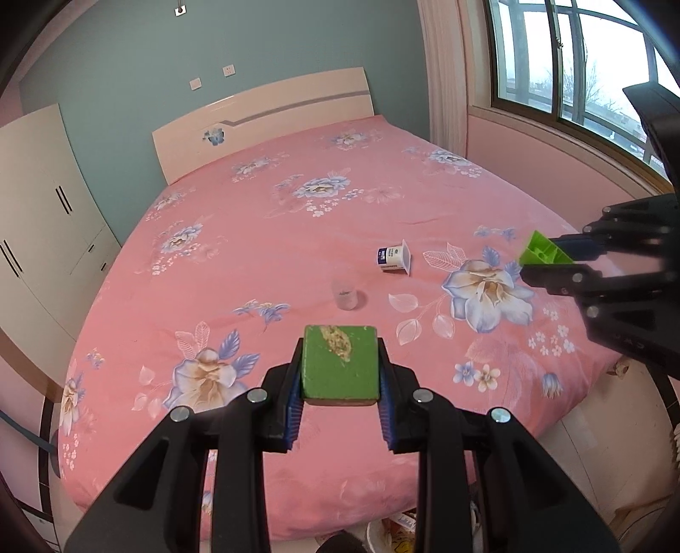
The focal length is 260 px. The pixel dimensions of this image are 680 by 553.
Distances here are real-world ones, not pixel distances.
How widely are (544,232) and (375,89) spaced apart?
186.8cm

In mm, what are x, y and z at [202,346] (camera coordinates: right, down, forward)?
(-308, 140, 499)

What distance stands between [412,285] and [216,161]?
1895 mm

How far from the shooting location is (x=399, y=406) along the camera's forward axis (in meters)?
0.075

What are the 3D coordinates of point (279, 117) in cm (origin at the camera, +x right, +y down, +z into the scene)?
(-49.0, -126.7, 167.3)

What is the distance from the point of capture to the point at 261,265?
669 mm

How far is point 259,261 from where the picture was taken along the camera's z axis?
68.0 cm

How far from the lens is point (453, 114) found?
1576 mm

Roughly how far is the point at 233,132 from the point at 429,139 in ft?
5.541

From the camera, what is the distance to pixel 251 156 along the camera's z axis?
155.6 centimetres

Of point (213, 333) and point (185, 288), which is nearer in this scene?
point (213, 333)

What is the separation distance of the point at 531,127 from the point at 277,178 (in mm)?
1529

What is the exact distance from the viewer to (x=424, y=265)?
56.8 centimetres

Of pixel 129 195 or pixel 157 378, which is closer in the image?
pixel 157 378

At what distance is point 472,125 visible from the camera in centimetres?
154.8

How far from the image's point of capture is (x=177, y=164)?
1.627 metres

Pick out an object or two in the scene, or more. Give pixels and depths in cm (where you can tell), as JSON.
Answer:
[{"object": "upright clear plastic cup", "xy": [345, 295]}, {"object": "dark green block", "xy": [340, 366], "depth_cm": 9.4}, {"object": "pale headboard", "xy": [264, 115], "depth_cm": 163.1}, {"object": "pink floral bed", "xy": [298, 238], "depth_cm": 72.8}, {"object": "window", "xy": [574, 64]}]

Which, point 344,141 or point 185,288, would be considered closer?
point 185,288
